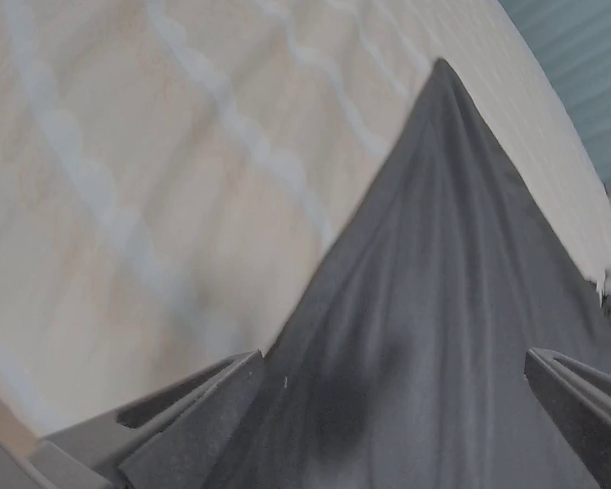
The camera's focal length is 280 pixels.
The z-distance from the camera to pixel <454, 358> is 6.6 in.
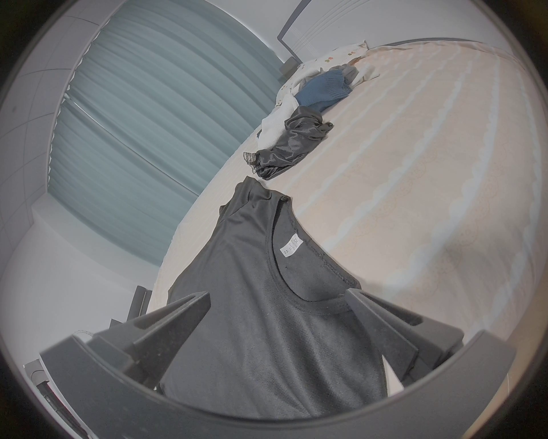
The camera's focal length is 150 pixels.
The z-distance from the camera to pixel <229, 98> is 46.3 in.
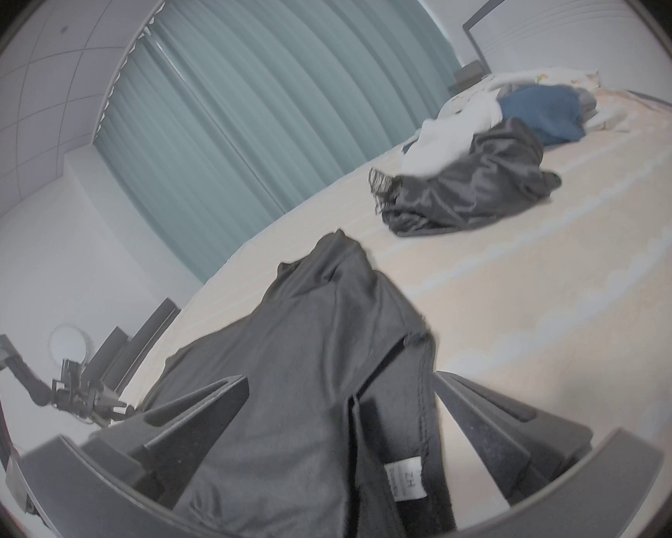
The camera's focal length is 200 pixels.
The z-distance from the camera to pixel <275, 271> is 17.2 in.
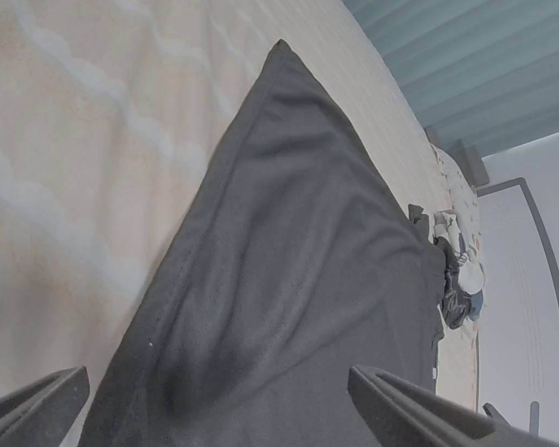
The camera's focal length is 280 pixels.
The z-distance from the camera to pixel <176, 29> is 7.3 in.
